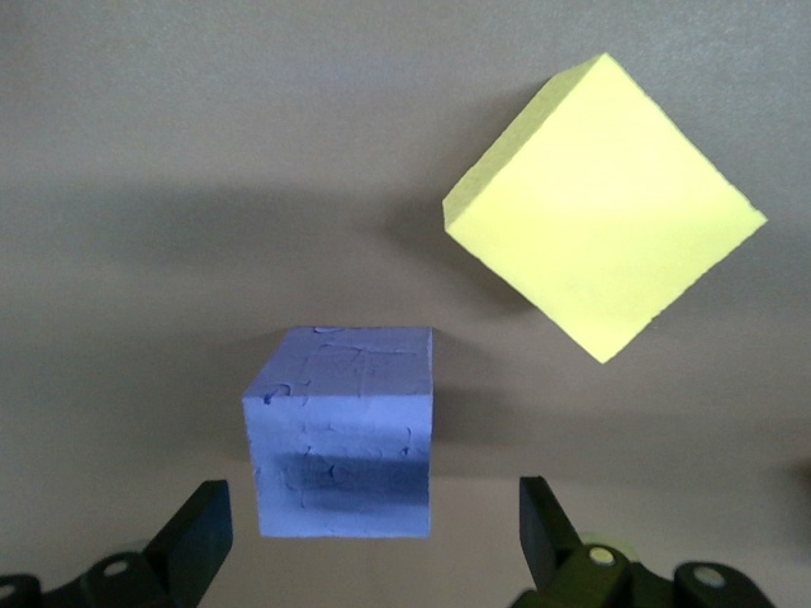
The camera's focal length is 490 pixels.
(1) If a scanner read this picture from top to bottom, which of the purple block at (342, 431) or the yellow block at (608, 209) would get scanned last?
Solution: The purple block
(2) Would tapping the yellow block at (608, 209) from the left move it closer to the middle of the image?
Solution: No
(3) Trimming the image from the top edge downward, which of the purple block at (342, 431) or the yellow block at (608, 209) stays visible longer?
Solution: The purple block
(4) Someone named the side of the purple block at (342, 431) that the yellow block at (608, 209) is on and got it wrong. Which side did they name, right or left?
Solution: Left
